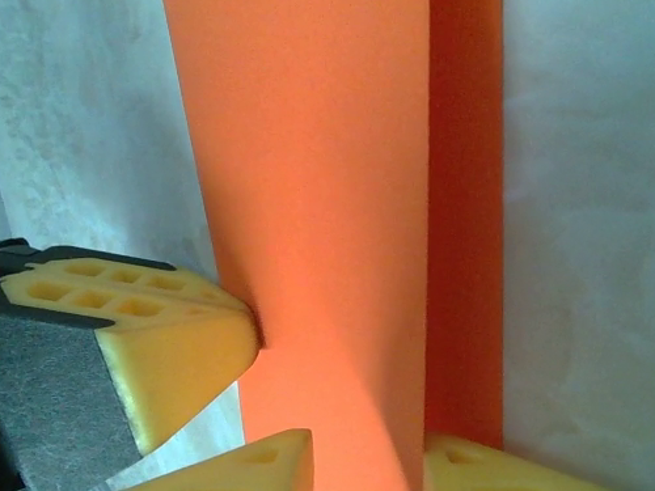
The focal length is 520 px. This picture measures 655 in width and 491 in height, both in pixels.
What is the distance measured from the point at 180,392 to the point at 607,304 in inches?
4.01

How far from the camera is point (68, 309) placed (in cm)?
12.9

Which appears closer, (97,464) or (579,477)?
(579,477)

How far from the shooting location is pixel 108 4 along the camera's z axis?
179 mm

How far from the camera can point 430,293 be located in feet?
0.278

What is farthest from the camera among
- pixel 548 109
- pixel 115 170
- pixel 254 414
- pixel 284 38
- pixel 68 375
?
pixel 115 170

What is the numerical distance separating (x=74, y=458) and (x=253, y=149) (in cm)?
8.8

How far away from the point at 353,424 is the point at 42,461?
0.079m

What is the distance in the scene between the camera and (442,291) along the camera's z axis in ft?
0.273

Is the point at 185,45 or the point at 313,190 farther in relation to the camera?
the point at 185,45

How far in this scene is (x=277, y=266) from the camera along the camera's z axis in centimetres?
12.6

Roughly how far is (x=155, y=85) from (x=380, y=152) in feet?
0.350

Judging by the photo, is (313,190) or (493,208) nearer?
(493,208)

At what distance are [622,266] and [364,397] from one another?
0.193ft

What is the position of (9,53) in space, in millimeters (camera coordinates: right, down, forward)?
(-198, -120, 336)

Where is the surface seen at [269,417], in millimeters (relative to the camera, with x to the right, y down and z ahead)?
(-17, 50, 150)

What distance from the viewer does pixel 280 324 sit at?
131 mm

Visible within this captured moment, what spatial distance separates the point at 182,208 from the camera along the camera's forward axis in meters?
0.170

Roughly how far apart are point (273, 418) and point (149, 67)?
0.113 meters

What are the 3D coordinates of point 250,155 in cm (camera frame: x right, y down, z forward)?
(-1.8, -2.1, 12.4)

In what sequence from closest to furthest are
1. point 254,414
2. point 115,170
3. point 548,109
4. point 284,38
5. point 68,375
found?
point 548,109 → point 284,38 → point 68,375 → point 254,414 → point 115,170

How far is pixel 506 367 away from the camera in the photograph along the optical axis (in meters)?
0.079

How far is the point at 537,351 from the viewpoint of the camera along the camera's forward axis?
0.243ft
